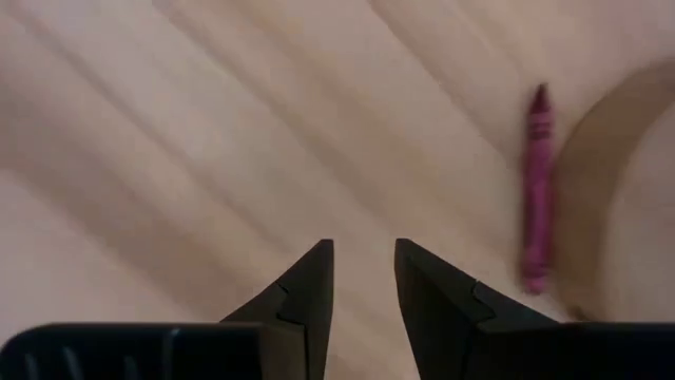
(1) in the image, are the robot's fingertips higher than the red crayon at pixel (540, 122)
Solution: no
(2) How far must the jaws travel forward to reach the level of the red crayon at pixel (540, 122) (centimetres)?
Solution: roughly 5.3 centimetres
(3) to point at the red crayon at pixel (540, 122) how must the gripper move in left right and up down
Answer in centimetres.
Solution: right: 7.9 centimetres; up: 3.2 centimetres
